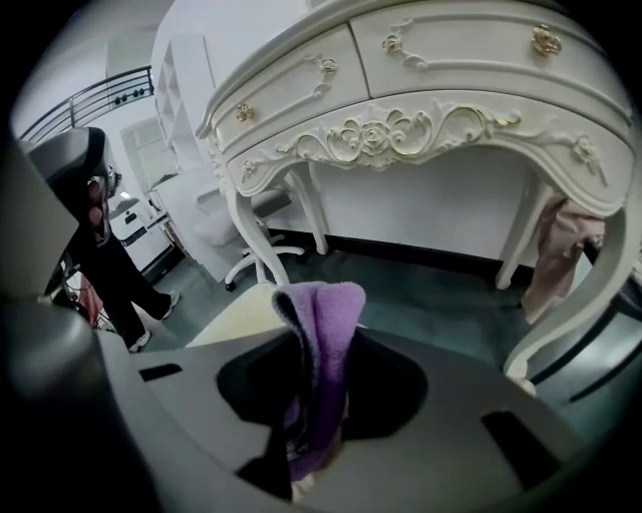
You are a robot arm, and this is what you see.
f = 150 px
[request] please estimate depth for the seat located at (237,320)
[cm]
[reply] 14.8 centimeters.
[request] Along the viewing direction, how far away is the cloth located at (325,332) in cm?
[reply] 8.5 centimeters.
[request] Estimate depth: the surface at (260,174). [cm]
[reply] 27.6 centimeters.
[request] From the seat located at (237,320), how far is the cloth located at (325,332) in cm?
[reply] 12.0 centimeters.
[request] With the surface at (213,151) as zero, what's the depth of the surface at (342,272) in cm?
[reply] 46.3 centimeters.
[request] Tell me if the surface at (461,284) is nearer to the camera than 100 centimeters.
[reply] Yes.
